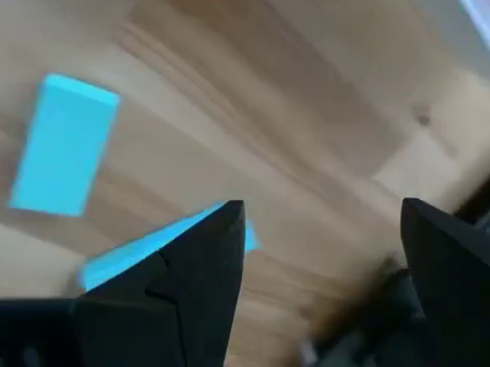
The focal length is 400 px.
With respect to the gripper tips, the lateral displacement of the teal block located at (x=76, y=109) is 10.1 centimetres to the left.
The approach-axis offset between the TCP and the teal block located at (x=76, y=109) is 6.7 centimetres.
